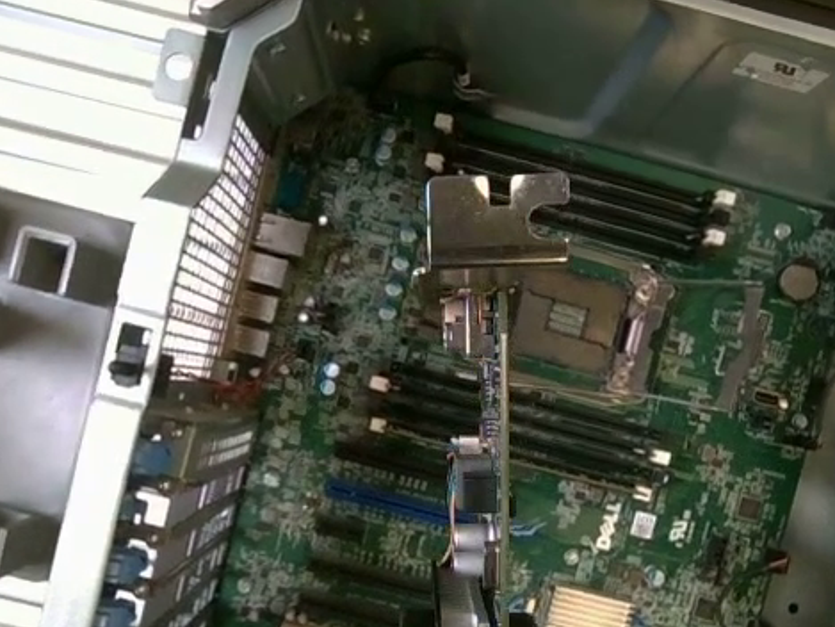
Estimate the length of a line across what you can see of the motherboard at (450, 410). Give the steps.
Real span ≈ 28.8 cm
Edges: (259, 387), (803, 454)
Apparent span = √((803 - 259)² + (454 - 387)²) = 548 px
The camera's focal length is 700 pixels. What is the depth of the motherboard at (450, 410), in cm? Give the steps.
Depth = focal length × real span / apparent span = 700 × 28.8 / 548 = 36.8 cm
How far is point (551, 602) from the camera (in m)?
0.369
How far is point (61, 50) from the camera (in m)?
0.385
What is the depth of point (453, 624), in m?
0.135
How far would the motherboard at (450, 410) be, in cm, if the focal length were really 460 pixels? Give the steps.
Depth = focal length × real span / apparent span = 460 × 28.8 / 548 = 24.2 cm
